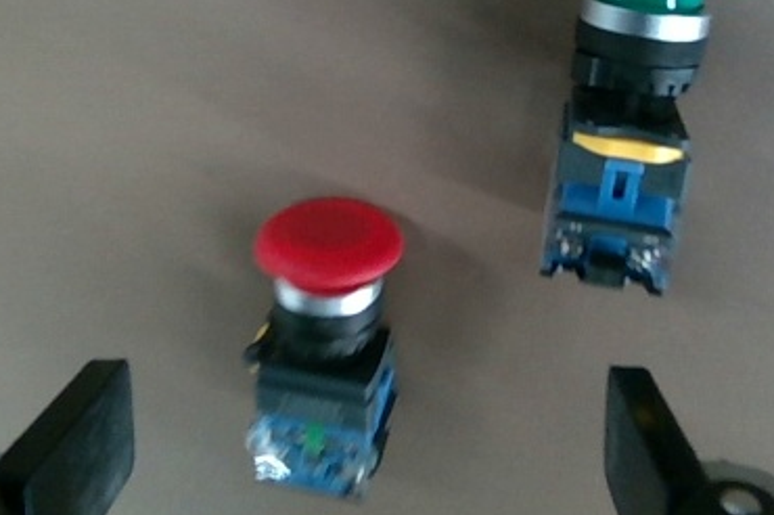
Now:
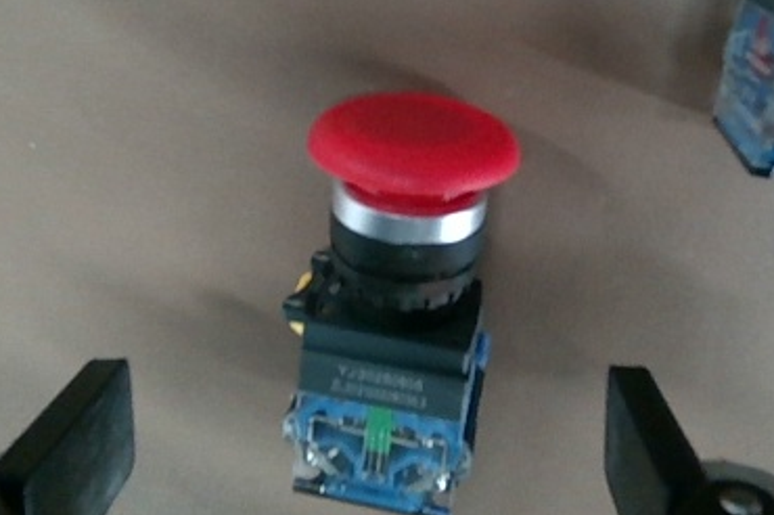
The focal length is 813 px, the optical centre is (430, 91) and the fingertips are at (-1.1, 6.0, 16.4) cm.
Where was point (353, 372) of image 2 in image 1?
[293, 398]
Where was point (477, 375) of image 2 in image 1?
[388, 395]
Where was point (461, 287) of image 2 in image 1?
[364, 341]
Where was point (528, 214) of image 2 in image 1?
[423, 279]
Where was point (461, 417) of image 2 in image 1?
[368, 429]
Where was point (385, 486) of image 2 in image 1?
[319, 478]
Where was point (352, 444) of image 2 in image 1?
[294, 449]
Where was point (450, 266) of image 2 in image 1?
[354, 329]
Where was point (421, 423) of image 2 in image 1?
[341, 433]
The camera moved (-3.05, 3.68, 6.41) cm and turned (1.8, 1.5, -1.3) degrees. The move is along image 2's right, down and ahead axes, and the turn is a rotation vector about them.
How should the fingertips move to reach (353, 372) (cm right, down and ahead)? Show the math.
Same point in image 1: (293, 398)
Lens distortion: small
Corrected for the turn = (293, 398) rotated by (-1.8, -1.5, 1.3) degrees = (262, 426)
Disparity in x = 262 - 353 = -91 px
Pixels from centre = 262 - 430 = -168 px
Depth = (focal length · move right - pixels from centre · move ahead) / disparity = (813 · (-3.05) - (-168) · 6.41) / (-91) = (-2479.65 - (-1076.88)) / (-91) = -1402.77 / (-91) = 15.4 cm
Right of the camera = (x - centre x) · depth / focal length = (353 - 430) · 15.4 / 813 = -1.5 cm
Down from the camera = (y - centre y) · depth / focal length = (372 - 91) · 15.4 / 813 = 5.3 cm
Offset = (right, down, depth) - fingertips = (-1.5, 5.3, 15.4) - (-1.1, 6.0, 16.4) = (-0.4, -0.7, -1.0) cm
Between the fingers? yes
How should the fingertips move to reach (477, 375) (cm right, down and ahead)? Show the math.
Same point in image 1: (388, 395)
Lens distortion: small
Corrected for the turn = (388, 395) rotated by (-1.8, -1.5, 1.3) degrees = (359, 424)
Disparity in x = 359 - 477 = -118 px
Pixels from centre = 359 - 430 = -71 px
Depth = (focal length · move right - pixels from centre · move ahead) / disparity = (813 · (-3.05) - (-71) · 6.41) / (-118) = (-2479.65 - (-455.11)) / (-118) = -2024.54 / (-118) = 17.2 cm
Right of the camera = (x - centre x) · depth / focal length = (477 - 430) · 17.2 / 813 = 1.0 cm
Down from the camera = (y - centre y) · depth / focal length = (375 - 91) · 17.2 / 813 = 6.0 cm
Offset = (right, down, depth) - fingertips = (1.0, 6.0, 17.2) - (-1.1, 6.0, 16.4) = (2.1, 0.0, 0.8) cm
Between the fingers? maybe
